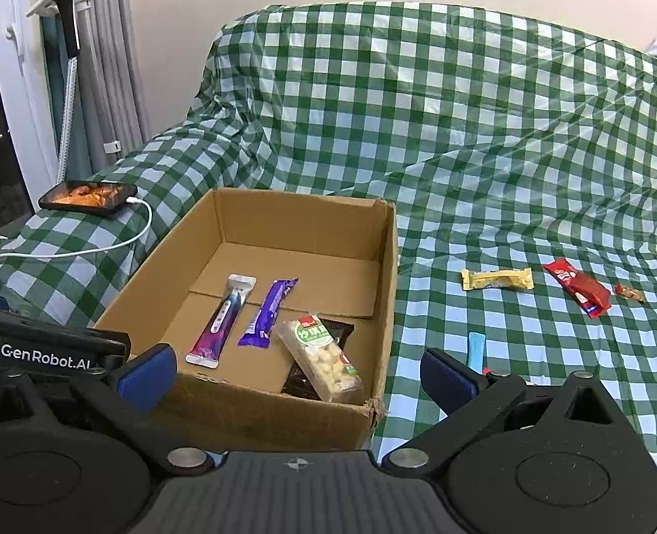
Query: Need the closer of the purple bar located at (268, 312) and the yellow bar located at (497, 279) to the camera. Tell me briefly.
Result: The purple bar, I think.
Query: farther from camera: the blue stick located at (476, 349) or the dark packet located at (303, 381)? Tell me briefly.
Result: The blue stick, it's more distant.
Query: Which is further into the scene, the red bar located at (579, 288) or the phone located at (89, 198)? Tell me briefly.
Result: The red bar is further away.
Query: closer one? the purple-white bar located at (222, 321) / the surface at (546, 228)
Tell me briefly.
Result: the purple-white bar located at (222, 321)
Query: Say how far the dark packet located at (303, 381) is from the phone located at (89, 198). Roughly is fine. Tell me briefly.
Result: Somewhere around 38cm.
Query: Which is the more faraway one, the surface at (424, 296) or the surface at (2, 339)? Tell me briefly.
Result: The surface at (424, 296) is further away.
